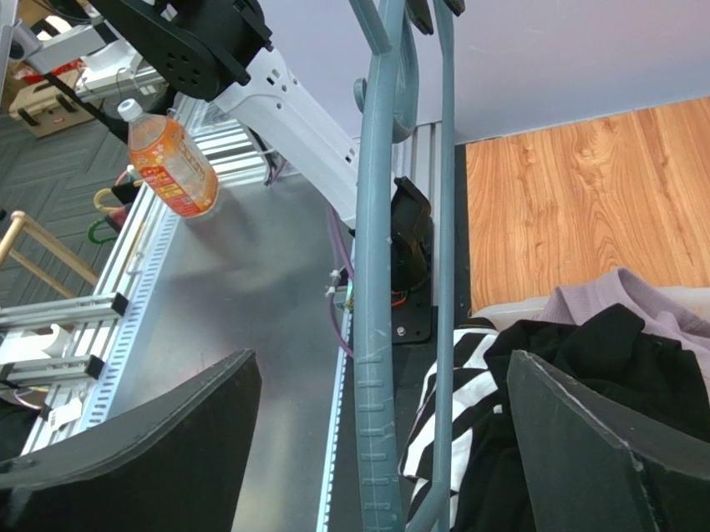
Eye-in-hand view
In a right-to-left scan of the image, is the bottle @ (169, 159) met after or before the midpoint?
after
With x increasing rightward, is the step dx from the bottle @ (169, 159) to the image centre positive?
yes
